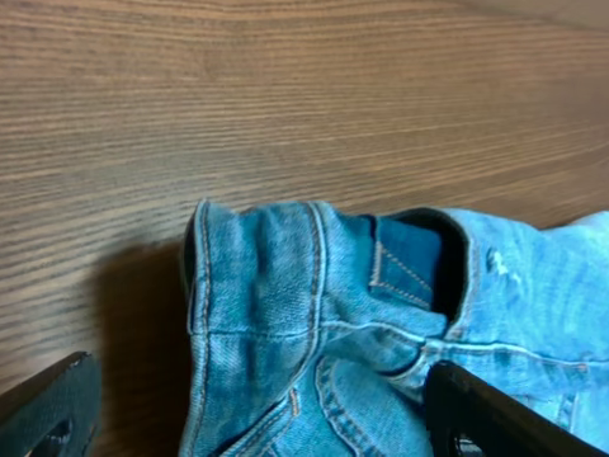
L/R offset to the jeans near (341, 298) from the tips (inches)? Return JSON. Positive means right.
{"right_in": 1.1}
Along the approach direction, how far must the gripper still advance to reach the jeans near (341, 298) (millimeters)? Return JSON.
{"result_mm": 50}
